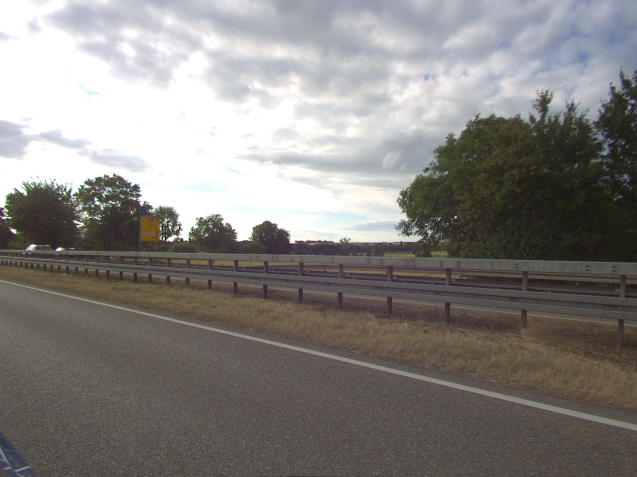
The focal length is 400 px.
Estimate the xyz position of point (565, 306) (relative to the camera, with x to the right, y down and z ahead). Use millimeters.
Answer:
(3804, 1028, 6272)

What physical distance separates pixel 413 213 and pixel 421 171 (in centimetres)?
376

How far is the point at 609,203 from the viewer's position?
16082 mm

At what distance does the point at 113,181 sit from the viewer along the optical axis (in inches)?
1905

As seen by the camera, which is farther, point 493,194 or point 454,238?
point 454,238

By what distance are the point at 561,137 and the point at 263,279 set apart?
44.9 feet

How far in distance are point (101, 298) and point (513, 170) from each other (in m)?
17.6

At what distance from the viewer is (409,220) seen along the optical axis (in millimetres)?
27094

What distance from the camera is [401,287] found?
8099mm

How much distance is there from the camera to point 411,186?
28652 millimetres

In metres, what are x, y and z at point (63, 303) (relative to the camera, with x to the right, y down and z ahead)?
(-6.43, 1.61, 9.82)

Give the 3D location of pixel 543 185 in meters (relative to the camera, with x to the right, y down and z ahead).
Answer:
(10.16, -2.35, 18.29)

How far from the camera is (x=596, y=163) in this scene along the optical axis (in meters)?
15.3

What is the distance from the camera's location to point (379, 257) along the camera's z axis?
8.63m

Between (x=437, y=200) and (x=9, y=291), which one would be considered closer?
(x=9, y=291)

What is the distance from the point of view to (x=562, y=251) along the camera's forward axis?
17.3 m

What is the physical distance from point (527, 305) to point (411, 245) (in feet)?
74.1

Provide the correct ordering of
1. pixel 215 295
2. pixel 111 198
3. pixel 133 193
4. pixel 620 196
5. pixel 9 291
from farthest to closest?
pixel 133 193 → pixel 111 198 → pixel 620 196 → pixel 9 291 → pixel 215 295

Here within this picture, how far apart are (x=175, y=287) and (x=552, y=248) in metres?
15.7

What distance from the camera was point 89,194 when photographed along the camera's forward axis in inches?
1864

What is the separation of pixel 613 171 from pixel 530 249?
4.17m

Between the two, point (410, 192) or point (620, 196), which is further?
point (410, 192)

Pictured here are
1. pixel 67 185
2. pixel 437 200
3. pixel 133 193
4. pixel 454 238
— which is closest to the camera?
pixel 437 200
